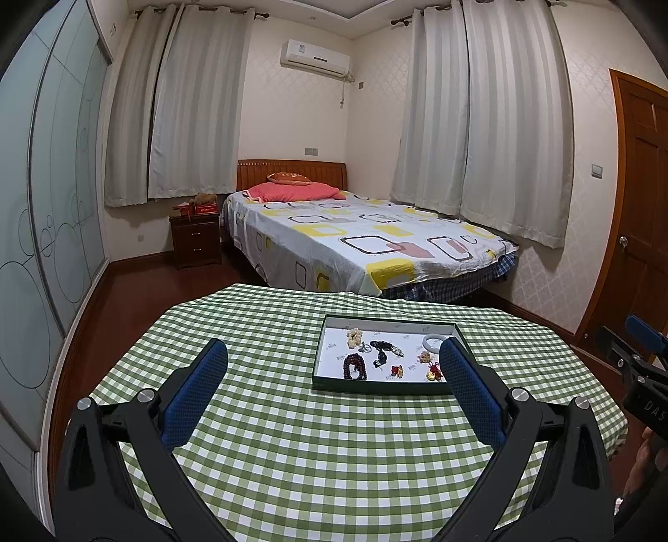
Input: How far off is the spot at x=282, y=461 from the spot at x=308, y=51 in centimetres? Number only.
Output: 330
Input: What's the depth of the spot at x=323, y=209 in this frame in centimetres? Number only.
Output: 190
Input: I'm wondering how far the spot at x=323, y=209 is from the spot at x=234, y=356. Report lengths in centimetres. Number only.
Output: 156
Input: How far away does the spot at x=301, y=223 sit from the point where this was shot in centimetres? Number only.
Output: 134
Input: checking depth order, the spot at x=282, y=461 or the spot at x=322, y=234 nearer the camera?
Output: spot at x=282, y=461
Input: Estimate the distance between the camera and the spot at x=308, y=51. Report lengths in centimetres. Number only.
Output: 213
